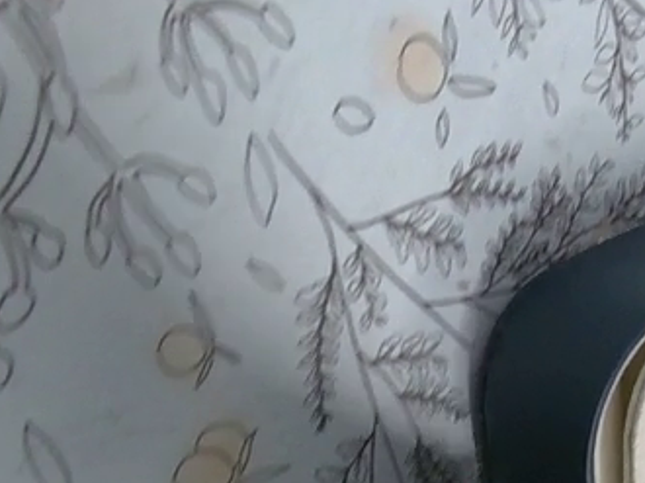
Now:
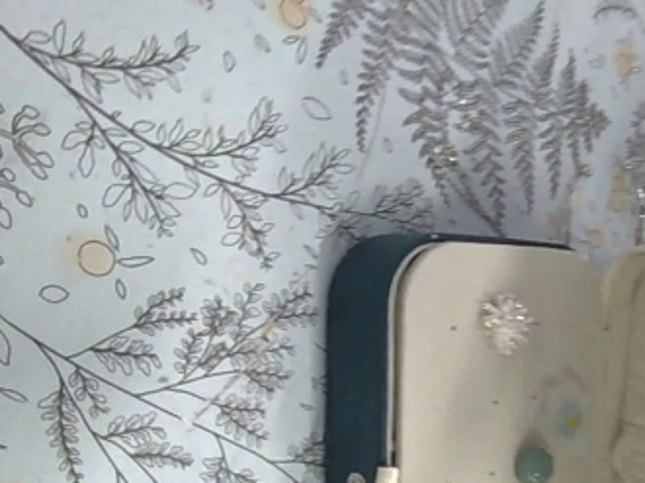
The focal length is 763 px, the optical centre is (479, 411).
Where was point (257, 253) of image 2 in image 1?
[618, 111]
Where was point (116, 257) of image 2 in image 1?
[448, 72]
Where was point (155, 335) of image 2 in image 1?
[468, 214]
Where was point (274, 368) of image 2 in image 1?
hidden
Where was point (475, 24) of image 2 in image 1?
out of view
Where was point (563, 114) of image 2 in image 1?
out of view
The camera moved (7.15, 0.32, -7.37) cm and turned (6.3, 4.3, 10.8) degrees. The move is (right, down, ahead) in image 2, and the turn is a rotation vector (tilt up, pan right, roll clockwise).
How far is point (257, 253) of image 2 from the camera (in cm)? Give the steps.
In image 1: (618, 111)
Lens distortion: small
Without the rotation = (618, 111) rotated by (-6.3, -4.3, -10.8) degrees = (508, 191)
Disparity in x = 508 - 257 = 251 px
Pixels from centre = 508 - 479 = 29 px
Depth = (focal length * move right - pixels from centre * move ahead) / disparity = (763 * 7.15 - 29 * (-7.37)) / 251 = (5455.45 - (-213.73)) / 251 = 5669.18 / 251 = 22.6 cm
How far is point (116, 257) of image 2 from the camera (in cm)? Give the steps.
In image 1: (448, 72)
Lens distortion: small
Without the rotation = (448, 72) rotated by (-6.3, -4.3, -10.8) degrees = (340, 182)
Disparity in x = 340 - 116 = 224 px
Pixels from centre = 340 - 479 = -139 px
Depth = (focal length * move right - pixels from centre * move ahead) / disparity = (763 * 7.15 - (-139) * (-7.37)) / 224 = (5455.45 - 1024.43) / 224 = 4431.02 / 224 = 19.8 cm
